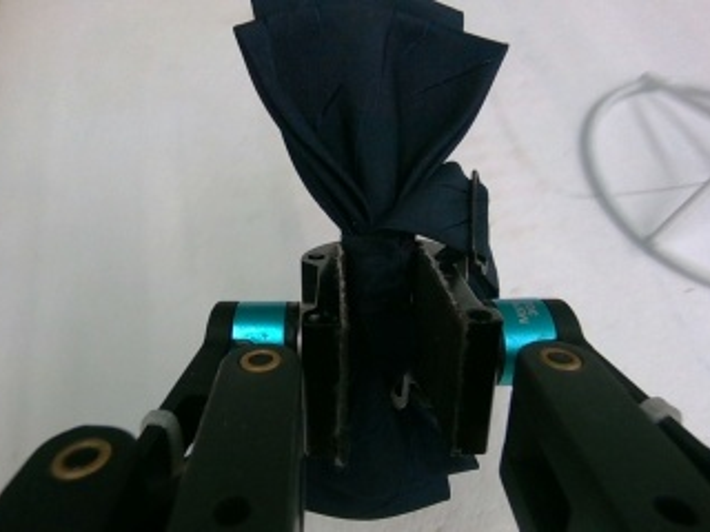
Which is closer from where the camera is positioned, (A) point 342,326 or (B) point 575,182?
(A) point 342,326

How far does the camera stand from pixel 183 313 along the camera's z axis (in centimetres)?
19.2

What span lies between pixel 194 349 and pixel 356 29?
0.14 meters

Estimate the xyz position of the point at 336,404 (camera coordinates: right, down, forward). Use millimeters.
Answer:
(-3, 23, 81)

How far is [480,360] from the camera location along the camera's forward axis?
3.04 inches

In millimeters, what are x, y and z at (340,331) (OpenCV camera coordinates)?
(-2, 11, 79)

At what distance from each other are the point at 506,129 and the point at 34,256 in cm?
23.5

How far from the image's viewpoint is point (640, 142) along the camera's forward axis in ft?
0.88

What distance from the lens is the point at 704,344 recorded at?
0.22 meters

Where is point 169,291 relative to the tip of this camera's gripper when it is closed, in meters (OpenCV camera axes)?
(-0.079, 0.004, 0.082)

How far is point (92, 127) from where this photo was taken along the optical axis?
0.23 meters

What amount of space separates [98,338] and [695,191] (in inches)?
11.59

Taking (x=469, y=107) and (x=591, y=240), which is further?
(x=591, y=240)

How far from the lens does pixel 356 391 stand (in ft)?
0.31

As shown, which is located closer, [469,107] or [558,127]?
[469,107]

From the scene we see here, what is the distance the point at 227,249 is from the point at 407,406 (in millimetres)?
132

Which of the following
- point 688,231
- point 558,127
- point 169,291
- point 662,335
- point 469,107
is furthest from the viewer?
point 558,127

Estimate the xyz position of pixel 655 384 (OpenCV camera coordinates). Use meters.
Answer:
(0.124, 0.049, 0.206)

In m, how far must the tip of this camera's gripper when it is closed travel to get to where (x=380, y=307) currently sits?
0.01

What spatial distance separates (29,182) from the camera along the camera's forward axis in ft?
0.68

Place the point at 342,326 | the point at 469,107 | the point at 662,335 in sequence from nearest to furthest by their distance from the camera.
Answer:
the point at 342,326
the point at 469,107
the point at 662,335

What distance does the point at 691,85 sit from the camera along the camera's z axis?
0.30 metres

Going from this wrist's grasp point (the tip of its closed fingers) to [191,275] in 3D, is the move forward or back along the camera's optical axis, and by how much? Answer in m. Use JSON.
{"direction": "forward", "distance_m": 0.086}

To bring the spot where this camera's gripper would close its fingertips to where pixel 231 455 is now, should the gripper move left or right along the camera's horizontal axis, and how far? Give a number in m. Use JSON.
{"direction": "left", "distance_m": 0.016}

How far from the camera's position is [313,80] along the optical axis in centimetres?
9.7

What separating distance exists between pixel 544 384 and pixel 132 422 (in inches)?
6.12

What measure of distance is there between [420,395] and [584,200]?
18.9 cm
